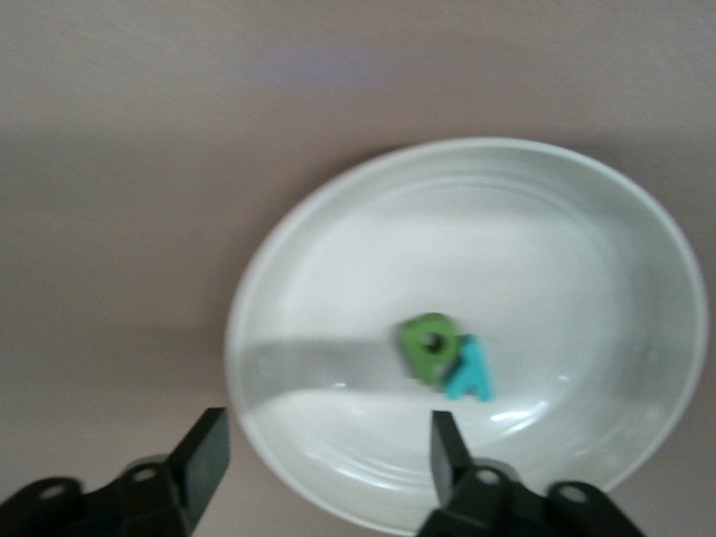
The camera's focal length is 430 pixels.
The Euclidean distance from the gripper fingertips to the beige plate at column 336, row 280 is 6.0 centimetres.
